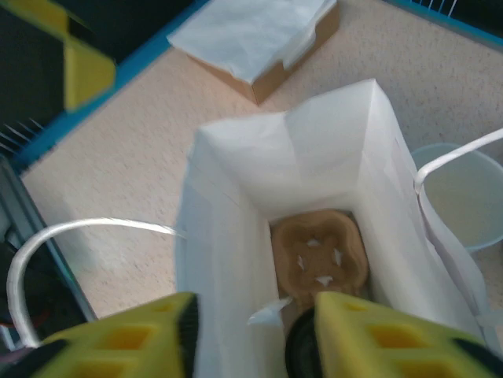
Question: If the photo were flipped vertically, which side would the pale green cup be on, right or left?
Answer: right

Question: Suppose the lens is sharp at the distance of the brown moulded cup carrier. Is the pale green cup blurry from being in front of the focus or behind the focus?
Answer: in front of the focus

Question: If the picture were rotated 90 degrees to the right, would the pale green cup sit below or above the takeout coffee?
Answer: below

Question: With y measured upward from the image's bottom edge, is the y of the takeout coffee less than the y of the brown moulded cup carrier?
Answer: yes

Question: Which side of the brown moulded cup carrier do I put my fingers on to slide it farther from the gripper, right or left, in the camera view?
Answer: left

